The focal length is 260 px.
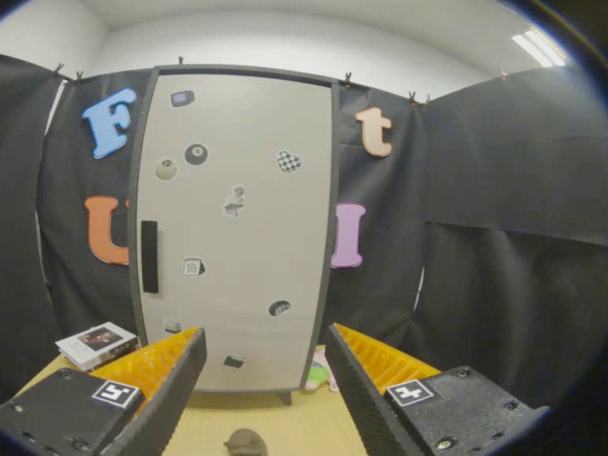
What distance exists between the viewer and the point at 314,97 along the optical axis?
17.54 inches

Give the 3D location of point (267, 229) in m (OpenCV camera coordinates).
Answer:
(-0.064, 0.004, 0.448)

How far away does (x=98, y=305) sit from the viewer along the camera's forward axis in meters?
0.737

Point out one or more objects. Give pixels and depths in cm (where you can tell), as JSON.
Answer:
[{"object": "pale wooden table", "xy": [299, 431]}, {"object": "black vertical handle", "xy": [149, 255], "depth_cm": 37.6}, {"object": "small white box", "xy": [97, 344], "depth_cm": 49.3}]

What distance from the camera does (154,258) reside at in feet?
1.245

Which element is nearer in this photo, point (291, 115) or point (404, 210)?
point (291, 115)

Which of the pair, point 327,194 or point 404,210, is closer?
point 327,194

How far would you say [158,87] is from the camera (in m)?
0.367

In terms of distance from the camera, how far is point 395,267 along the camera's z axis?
120.7 cm

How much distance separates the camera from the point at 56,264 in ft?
2.257

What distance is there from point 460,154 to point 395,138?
360mm

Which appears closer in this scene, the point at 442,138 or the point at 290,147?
the point at 290,147

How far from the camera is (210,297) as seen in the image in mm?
434

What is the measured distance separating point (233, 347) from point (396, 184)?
109.9 centimetres

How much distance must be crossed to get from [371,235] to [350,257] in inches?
6.24

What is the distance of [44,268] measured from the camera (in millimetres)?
663

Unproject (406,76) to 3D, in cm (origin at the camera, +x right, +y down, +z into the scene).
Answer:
(66.3, -102.9, 118.8)

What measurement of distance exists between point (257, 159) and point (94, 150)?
36.18 inches
